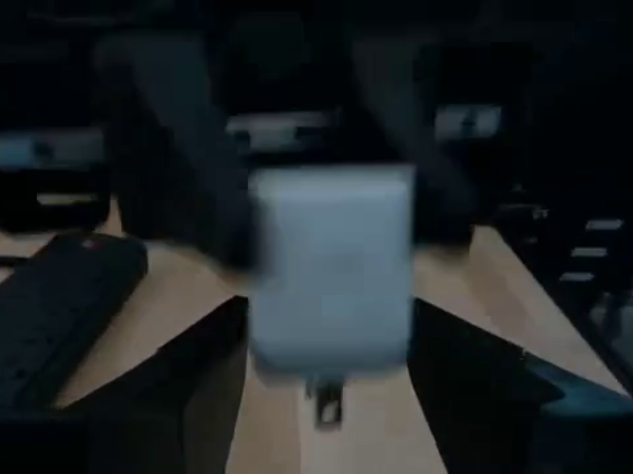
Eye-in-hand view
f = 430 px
Question: quick q: the block at (x=334, y=285) under 0.15 m from the cam? Answer in JSON.
Answer: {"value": true}

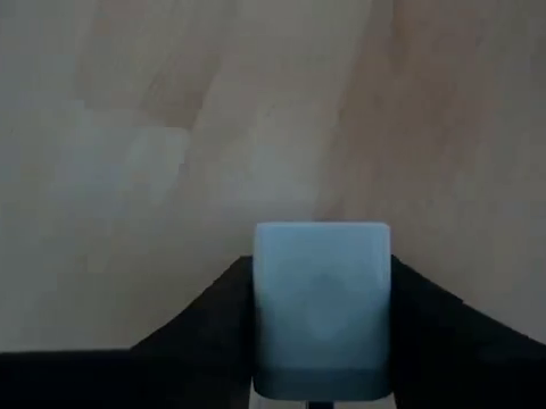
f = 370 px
Question: quick q: the white block at (x=322, y=301) under 0.1 m from the cam? Answer in JSON.
Answer: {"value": true}

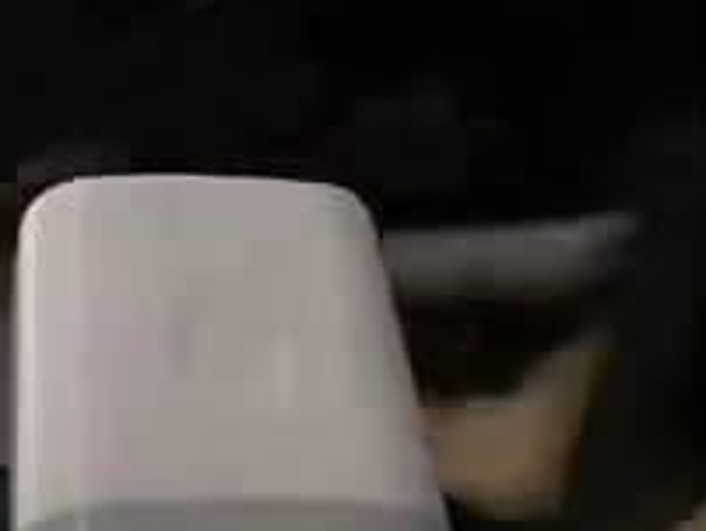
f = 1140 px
Question: quick q: point (x=553, y=269) under 0.09 m from the cam? Answer in JSON.
Answer: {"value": false}

